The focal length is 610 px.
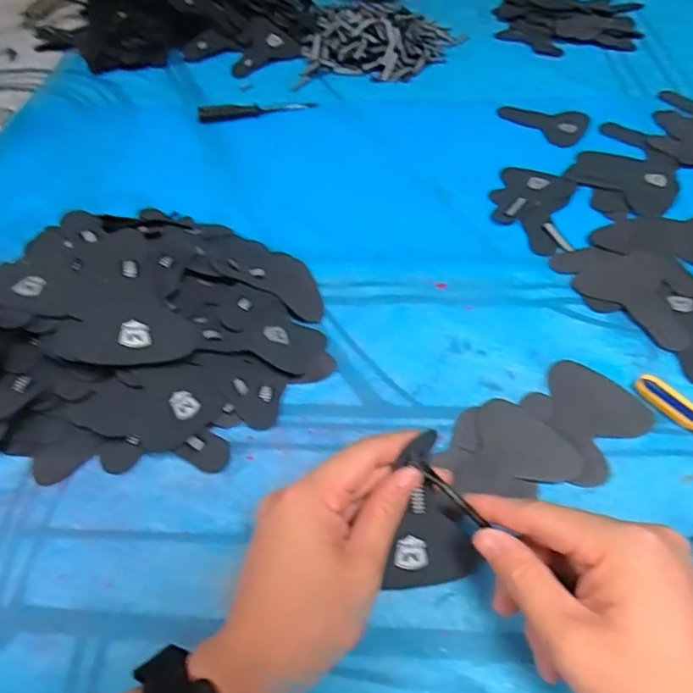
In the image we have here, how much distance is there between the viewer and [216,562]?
14.57 inches

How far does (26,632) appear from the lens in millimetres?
351

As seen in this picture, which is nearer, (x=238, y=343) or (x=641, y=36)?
(x=238, y=343)

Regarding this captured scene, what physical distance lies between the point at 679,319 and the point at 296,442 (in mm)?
306

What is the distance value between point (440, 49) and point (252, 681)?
0.767 metres

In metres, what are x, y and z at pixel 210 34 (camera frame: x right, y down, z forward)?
(-0.184, -0.423, 0.823)

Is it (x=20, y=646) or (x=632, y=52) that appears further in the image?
(x=632, y=52)

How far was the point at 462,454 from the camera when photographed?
40.2 centimetres

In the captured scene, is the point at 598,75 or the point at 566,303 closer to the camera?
the point at 566,303

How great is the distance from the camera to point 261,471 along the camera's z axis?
0.408 metres

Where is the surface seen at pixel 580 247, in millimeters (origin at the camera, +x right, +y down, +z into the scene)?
(203, -86, 527)

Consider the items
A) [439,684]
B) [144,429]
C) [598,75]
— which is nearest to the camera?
[439,684]

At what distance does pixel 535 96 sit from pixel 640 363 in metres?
0.403

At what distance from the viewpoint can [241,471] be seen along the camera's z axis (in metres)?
0.409

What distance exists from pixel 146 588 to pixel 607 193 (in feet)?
1.675

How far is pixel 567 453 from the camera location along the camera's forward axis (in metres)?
0.402

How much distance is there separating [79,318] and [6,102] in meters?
0.565

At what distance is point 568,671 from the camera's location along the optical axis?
0.843ft

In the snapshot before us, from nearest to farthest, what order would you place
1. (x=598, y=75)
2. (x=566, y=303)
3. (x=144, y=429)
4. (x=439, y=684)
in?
(x=439, y=684) < (x=144, y=429) < (x=566, y=303) < (x=598, y=75)

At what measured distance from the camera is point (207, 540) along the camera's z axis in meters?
0.382

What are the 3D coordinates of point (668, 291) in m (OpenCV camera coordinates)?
(0.257, -0.044, 0.486)

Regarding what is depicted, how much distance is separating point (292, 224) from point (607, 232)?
284mm

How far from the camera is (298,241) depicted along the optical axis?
0.555 metres
